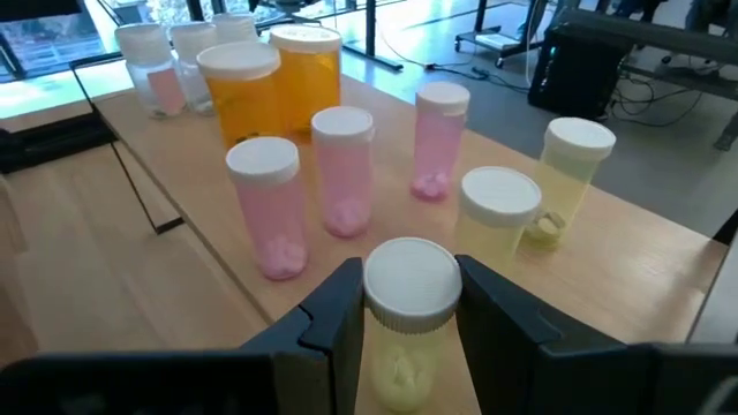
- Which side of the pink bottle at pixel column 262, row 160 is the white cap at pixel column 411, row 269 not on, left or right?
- Left.
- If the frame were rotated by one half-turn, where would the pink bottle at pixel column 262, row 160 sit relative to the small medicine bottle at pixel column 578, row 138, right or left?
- Right.
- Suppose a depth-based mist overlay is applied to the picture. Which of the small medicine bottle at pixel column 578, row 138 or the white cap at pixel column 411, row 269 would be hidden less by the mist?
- The white cap.
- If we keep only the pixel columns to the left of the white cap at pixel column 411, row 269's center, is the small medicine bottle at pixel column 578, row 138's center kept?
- No.
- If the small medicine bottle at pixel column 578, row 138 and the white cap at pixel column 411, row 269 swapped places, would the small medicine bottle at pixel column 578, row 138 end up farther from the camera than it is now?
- No.
